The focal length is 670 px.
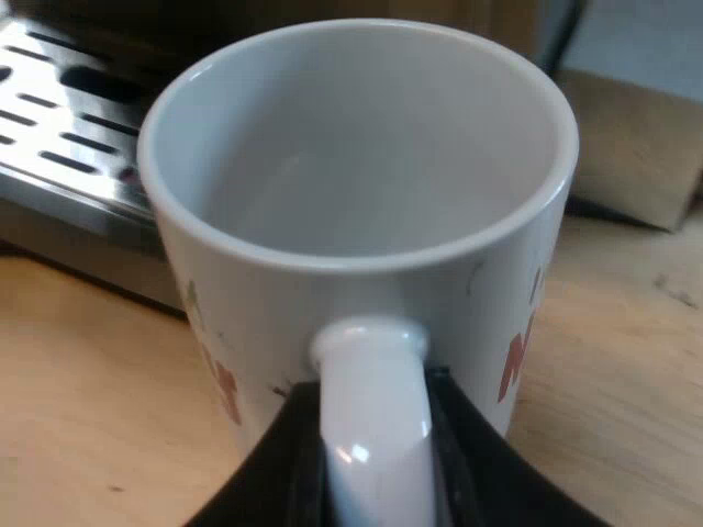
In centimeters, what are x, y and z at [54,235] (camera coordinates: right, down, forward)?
(-14.7, -1.9, 32.5)

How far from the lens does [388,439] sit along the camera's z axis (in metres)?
0.087

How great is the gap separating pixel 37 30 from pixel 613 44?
328mm

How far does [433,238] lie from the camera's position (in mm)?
176

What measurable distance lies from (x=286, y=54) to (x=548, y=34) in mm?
189

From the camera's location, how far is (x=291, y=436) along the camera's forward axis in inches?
3.38

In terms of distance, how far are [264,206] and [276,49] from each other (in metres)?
0.040

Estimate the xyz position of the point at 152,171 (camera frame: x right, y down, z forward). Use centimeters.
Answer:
(-3.8, -1.9, 12.4)

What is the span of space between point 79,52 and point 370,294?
0.352 metres

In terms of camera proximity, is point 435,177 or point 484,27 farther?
point 484,27

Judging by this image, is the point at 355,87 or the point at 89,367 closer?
the point at 355,87

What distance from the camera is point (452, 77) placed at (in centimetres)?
15.5

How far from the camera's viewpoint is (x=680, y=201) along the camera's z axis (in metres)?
0.346

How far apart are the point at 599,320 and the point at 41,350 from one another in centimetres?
26.9

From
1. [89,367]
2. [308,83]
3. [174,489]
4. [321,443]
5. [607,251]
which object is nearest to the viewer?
[321,443]

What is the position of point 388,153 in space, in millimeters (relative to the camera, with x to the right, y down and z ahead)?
(7, -31, 172)

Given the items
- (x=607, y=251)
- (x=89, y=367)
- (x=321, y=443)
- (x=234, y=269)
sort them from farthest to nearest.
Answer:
(x=607, y=251) > (x=89, y=367) > (x=234, y=269) > (x=321, y=443)

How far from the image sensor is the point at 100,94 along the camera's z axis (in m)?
0.363

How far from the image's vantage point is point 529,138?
0.144 metres

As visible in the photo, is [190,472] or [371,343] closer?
[371,343]

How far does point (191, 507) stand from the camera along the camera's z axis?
272 mm

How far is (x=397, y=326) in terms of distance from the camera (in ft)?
0.355

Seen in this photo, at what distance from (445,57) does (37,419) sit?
0.245 meters
